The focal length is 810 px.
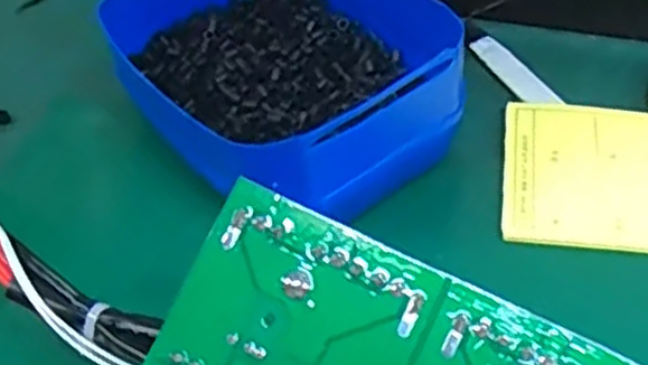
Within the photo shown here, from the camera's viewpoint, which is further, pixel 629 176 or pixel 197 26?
pixel 197 26

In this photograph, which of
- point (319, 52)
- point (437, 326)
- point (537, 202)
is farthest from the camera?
point (319, 52)

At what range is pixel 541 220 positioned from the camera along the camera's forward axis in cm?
41.8

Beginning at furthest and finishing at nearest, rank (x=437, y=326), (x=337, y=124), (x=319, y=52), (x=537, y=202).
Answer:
(x=319, y=52) → (x=537, y=202) → (x=337, y=124) → (x=437, y=326)

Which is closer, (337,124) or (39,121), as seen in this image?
(337,124)

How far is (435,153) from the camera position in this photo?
1.445ft

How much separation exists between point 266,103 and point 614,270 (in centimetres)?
20.8

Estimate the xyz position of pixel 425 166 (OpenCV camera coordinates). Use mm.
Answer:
(56, -9, 442)

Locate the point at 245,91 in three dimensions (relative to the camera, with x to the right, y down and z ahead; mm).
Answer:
(-46, -54, 471)

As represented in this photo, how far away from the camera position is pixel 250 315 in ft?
0.679

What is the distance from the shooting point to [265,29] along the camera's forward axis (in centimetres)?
50.5

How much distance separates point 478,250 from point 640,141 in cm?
11.6

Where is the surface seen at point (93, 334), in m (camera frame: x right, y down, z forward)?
(-0.082, 0.054, 0.286)

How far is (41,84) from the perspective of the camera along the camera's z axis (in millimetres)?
560

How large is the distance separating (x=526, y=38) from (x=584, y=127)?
9.3cm

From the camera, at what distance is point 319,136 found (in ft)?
1.200

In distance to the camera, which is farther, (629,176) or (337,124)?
(629,176)

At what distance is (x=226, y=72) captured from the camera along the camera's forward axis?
1.562ft

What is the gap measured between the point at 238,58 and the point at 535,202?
193 mm

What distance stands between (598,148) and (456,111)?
85mm

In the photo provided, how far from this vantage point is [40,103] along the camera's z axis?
54.6 centimetres

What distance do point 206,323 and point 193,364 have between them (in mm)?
11

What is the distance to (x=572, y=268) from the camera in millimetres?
401
